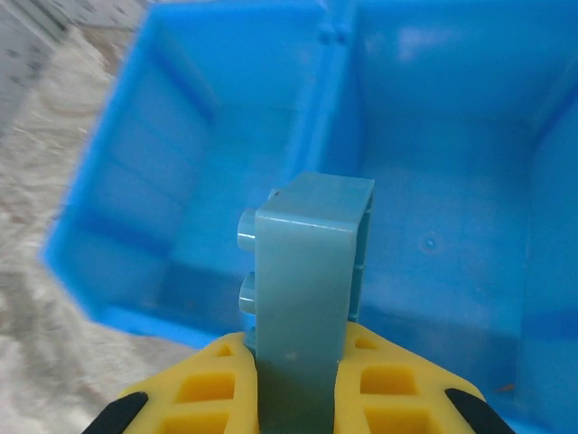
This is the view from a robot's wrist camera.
(1) Which one is farther, camera-wise: the tray at (153, 136) or pixel (557, 318)?
Solution: tray at (153, 136)
(2) Which one is farther, camera-wise: pixel (493, 42) or pixel (427, 314)?
Solution: pixel (427, 314)
(3) Which one is farther, camera-wise: pixel (61, 129) or pixel (183, 193)?
Solution: pixel (61, 129)
(4) Which one is farther, camera-wise: pixel (144, 204) or pixel (36, 116)?
Solution: pixel (36, 116)
(5) how far apart the tray at (153, 136) and pixel (183, 193)
I need it in cm. Roughly is fine. Digits only.
Solution: 6
